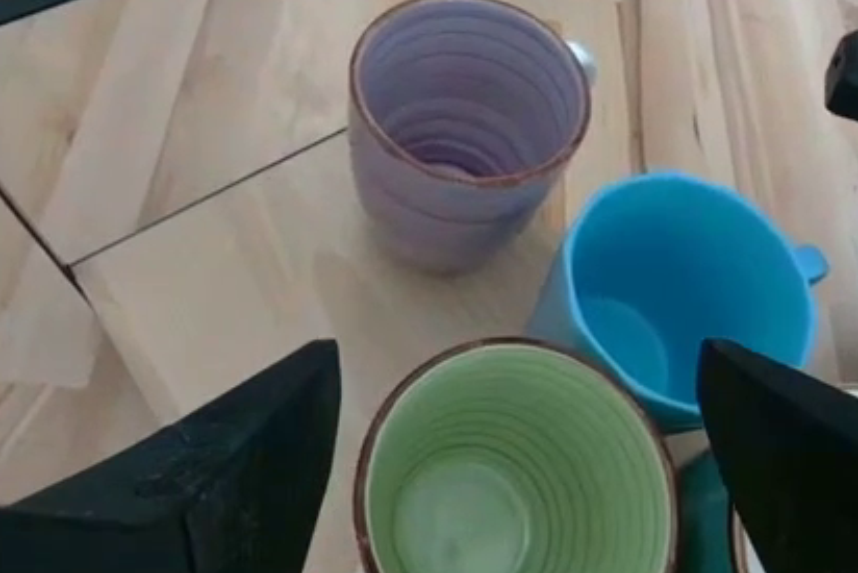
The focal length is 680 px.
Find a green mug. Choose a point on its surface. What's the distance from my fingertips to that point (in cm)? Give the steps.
Where the fingertips would meet: pixel (529, 362), depth ≈ 10.9 cm
Green mug: pixel (517, 492), depth ≈ 27.5 cm
Forward = object depth - fingertip depth = 27.5 - 10.9 = 16.6 cm
Right of the fingertips ≈ 1.1 cm
Down from the fingertips ≈ 8.1 cm
Distance = √(forward² + right² + down²) = √(16.6² + 1.1² + 8.1²) = 18.5 cm
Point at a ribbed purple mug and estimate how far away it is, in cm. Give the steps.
Location: (465, 76)
Edge pixels: (375, 234), (524, 10)
Apparent size = √((524 - 375)² + (234 - 10)²) = 269 px
Real size ≈ 10.7 cm
Depth = focal length × real size / apparent size = 680 × 10.7 / 269 = 27.0 cm
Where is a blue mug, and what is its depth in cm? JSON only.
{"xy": [679, 271], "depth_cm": 28.1}
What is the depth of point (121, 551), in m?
0.049
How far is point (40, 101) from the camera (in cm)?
37.4
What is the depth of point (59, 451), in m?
0.298
